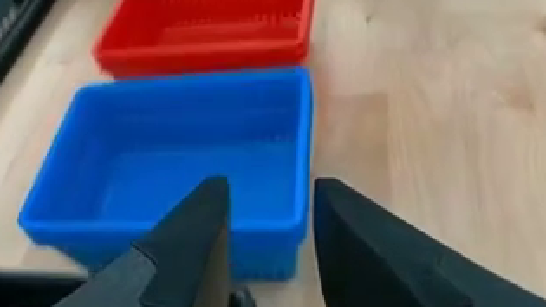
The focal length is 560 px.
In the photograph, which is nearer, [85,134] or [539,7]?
[85,134]

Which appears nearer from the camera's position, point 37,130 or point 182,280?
point 182,280

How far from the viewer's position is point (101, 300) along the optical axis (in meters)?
0.062

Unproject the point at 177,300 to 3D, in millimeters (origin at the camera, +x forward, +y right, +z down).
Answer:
(63, -11, 16)

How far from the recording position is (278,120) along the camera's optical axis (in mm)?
355

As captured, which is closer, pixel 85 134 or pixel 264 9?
pixel 85 134

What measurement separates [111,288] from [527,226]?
0.303m

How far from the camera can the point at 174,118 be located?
1.194 ft

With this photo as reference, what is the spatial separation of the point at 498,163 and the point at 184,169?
0.642 feet

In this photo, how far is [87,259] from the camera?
0.301m

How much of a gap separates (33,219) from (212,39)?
0.230 meters

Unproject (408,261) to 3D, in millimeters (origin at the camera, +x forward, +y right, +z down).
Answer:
(74, 17, 13)

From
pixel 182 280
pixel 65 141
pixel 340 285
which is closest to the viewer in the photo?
pixel 182 280

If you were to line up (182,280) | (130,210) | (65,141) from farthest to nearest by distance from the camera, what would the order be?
(130,210) → (65,141) → (182,280)

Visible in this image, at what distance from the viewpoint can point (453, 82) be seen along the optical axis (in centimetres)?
40.7

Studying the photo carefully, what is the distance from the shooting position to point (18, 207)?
39.4 cm

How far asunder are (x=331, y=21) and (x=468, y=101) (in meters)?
0.142

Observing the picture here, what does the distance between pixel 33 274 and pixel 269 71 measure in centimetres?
17.1

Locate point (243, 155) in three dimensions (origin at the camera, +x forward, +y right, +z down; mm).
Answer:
(371, -20, 1)

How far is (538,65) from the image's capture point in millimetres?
405

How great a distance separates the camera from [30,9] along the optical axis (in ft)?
1.838

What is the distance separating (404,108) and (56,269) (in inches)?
10.06

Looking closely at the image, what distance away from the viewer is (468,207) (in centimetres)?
33.7
